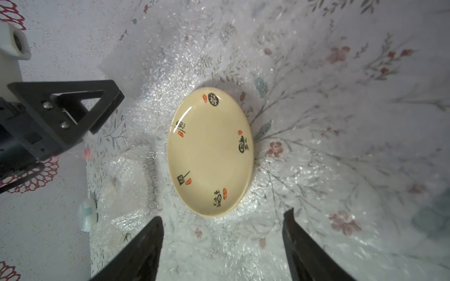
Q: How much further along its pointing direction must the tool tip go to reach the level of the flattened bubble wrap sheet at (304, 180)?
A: 5.1 cm
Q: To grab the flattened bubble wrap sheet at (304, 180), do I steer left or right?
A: right
